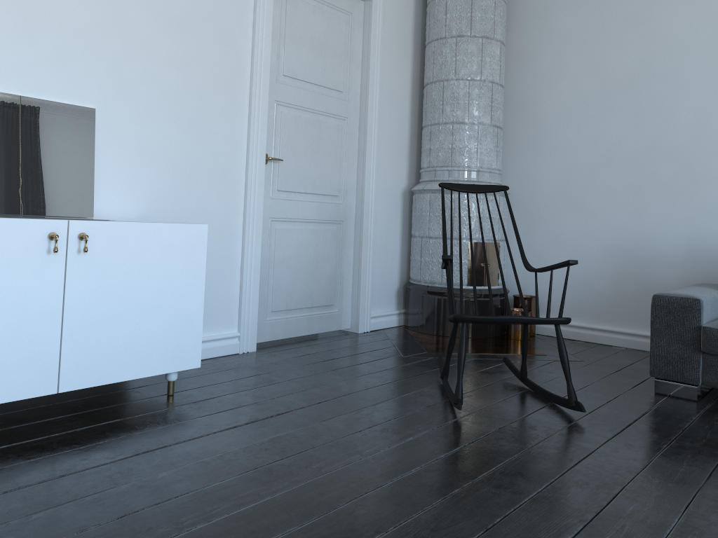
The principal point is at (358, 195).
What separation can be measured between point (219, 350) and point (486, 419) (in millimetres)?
1557

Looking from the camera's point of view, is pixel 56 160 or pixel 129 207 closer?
pixel 56 160

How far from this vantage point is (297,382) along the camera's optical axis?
292 cm

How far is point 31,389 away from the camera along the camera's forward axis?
211cm

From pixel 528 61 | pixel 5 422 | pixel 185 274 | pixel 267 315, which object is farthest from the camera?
pixel 528 61

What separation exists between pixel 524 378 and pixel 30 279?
221cm

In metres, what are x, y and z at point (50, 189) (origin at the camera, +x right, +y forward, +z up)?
(-1.33, 2.66, 0.03)

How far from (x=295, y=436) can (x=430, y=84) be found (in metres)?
3.02

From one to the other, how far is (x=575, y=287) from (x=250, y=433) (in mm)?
2939

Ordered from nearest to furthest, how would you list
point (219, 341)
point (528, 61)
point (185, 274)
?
point (185, 274) < point (219, 341) < point (528, 61)

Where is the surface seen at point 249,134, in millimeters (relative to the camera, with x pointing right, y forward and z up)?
(-623, 3526, 350)

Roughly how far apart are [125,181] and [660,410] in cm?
265

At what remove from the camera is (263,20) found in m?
3.59

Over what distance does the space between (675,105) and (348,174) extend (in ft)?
7.24

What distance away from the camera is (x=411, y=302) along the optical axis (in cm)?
449

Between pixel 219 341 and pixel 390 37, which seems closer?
pixel 219 341

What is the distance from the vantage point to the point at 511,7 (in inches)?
191

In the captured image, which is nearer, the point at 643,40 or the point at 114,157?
the point at 114,157

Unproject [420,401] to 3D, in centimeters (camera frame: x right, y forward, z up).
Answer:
(27, 269, -90)

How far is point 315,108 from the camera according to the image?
4049 mm

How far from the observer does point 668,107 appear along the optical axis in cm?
408

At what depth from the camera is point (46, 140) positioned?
8.74 ft

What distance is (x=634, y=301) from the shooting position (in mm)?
4140
